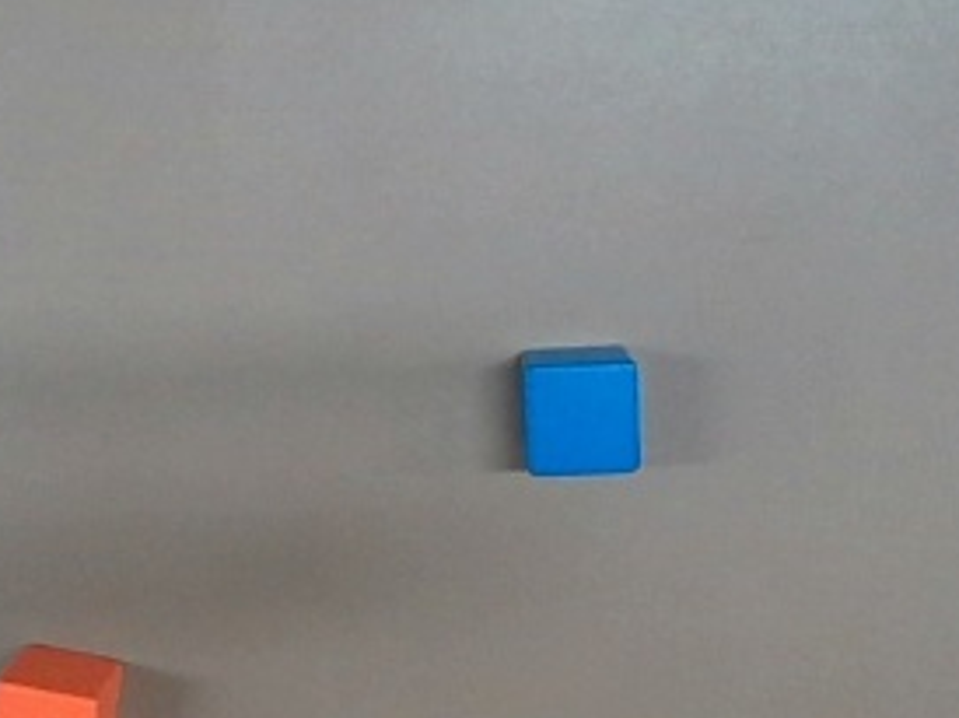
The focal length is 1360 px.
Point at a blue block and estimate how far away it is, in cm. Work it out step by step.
Position in the image: (582, 415)
Edges: (578, 348), (583, 474)
Apparent span = sqrt((583 - 578)**2 + (474 - 348)**2) = 126 px
Physical span ~ 5.6 cm
Distance = focal length * physical span / apparent span = 1360 * 5.6 / 126 = 60.4 cm
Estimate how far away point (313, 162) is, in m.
0.620
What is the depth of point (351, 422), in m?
0.642
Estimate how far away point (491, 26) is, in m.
0.607
